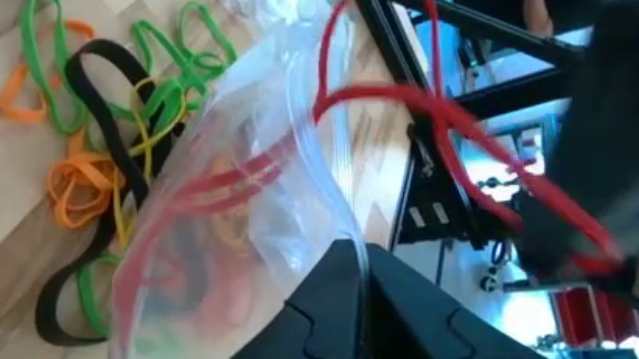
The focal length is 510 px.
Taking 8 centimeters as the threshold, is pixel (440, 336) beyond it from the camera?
No.
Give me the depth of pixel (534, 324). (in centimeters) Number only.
373.5
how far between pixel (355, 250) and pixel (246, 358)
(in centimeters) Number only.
4.3
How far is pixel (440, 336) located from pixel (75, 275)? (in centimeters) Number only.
23.7
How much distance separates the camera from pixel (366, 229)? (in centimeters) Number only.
55.0
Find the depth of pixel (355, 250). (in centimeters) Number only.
9.9
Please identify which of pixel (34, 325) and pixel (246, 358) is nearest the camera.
pixel (246, 358)
